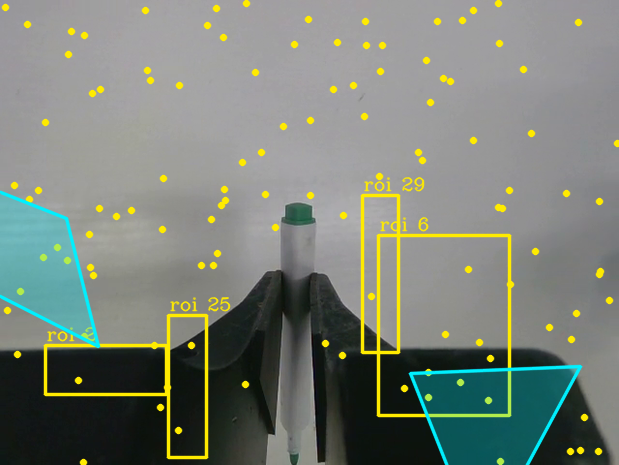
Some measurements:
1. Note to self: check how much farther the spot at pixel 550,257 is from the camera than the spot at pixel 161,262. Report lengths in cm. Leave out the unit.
8.1
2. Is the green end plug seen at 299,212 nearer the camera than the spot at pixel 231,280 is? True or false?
True
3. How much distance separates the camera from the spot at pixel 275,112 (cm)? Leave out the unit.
21.4
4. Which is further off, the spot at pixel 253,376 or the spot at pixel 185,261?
spot at pixel 185,261
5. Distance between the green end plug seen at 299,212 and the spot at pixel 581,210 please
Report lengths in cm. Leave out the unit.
25.8
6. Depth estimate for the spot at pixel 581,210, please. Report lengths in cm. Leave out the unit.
28.9
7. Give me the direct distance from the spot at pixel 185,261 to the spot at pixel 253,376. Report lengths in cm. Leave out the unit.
14.6
